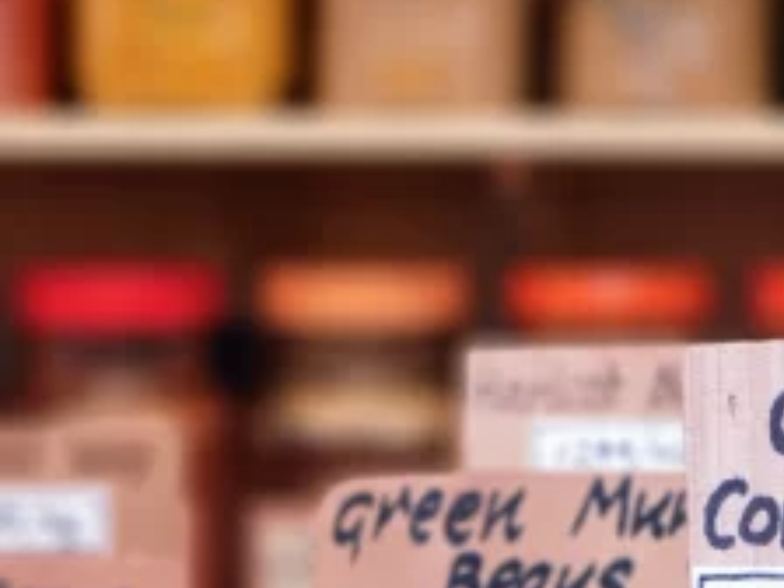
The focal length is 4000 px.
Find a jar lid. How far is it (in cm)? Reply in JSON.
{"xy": [365, 299], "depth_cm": 163.4}
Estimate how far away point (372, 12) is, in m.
1.608
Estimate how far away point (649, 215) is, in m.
1.873
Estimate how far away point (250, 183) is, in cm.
187.2
